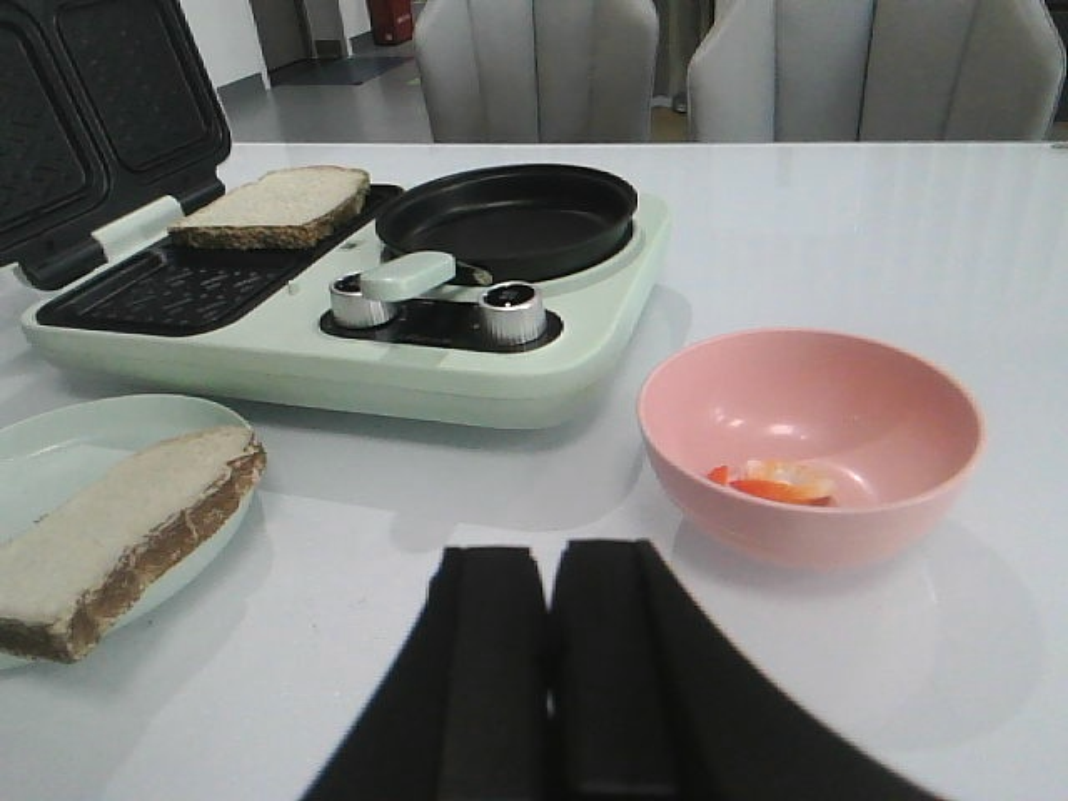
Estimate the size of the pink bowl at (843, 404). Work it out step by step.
Physical span ≈ 12.1 cm
Opposite edges: (648, 448), (980, 448)
Span in pixels = 980 - 648 = 332 px
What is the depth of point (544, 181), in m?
0.574
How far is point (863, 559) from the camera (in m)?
0.300
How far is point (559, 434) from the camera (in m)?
0.435
